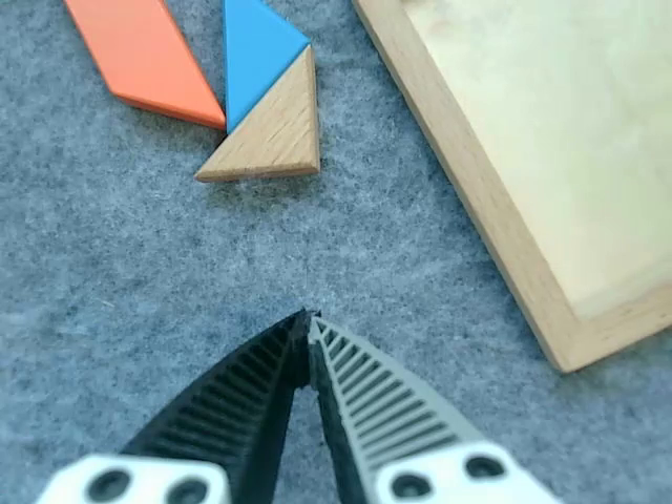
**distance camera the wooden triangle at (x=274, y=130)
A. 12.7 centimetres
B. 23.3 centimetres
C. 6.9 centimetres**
A

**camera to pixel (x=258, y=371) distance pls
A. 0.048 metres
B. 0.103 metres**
B

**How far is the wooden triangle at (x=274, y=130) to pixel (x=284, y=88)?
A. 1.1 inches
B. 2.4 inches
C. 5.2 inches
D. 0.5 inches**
D

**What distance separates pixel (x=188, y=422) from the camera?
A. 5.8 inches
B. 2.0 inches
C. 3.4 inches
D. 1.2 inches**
C

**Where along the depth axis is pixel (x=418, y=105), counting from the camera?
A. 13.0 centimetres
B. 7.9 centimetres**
A

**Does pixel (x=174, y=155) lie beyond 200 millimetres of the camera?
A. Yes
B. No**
B

